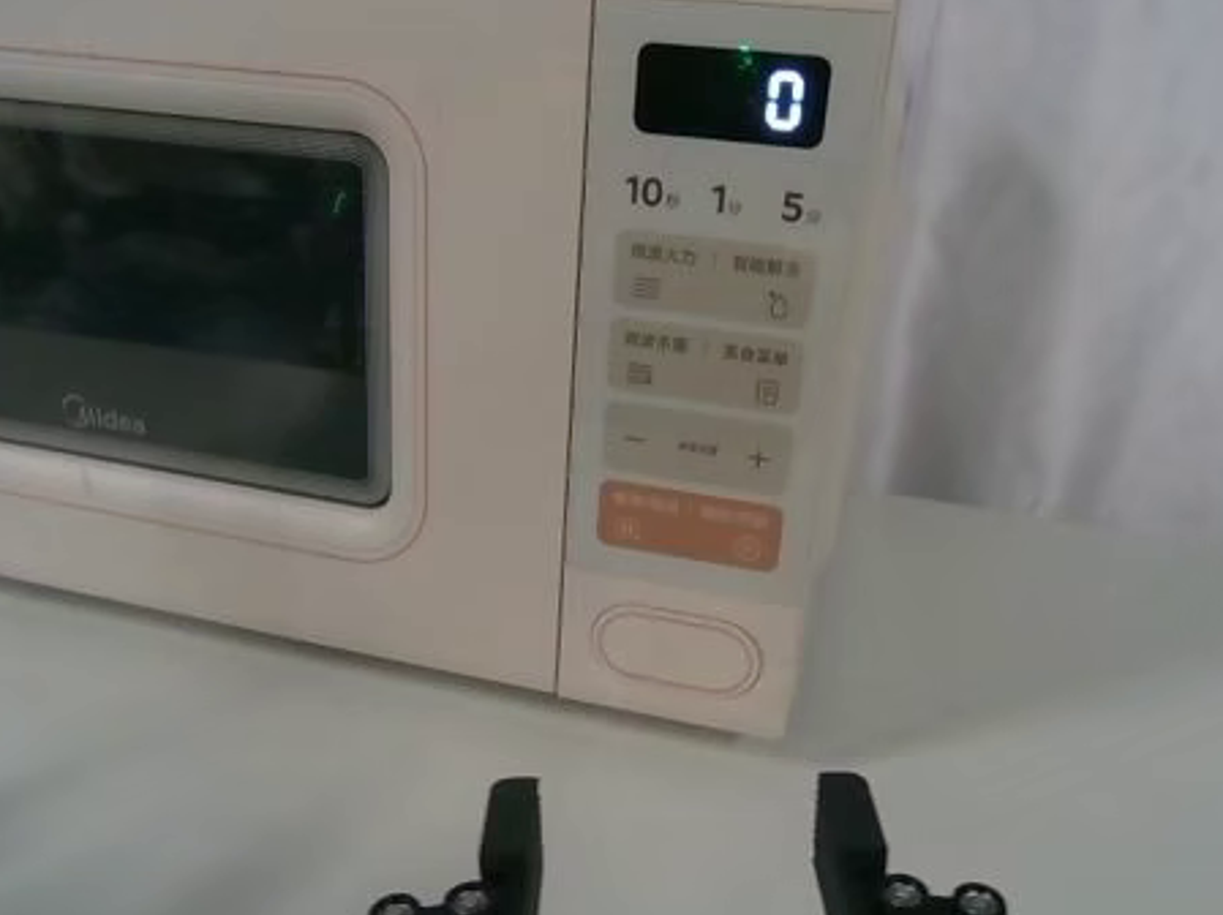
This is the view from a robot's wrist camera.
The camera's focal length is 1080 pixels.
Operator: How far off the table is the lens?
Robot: The camera is at 24.3 centimeters.
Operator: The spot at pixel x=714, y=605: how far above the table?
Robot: It's 6.1 centimeters up.
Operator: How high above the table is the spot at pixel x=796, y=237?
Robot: It's 18.2 centimeters up.
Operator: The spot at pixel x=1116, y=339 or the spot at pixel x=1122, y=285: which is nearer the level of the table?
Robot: The spot at pixel x=1116, y=339 is lower.
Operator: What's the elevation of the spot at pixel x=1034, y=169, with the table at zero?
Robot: Its height is 16.8 centimeters.
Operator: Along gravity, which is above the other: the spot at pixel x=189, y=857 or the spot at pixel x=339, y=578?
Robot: The spot at pixel x=339, y=578 is higher.
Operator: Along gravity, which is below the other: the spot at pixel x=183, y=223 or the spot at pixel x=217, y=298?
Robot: It's the spot at pixel x=217, y=298.
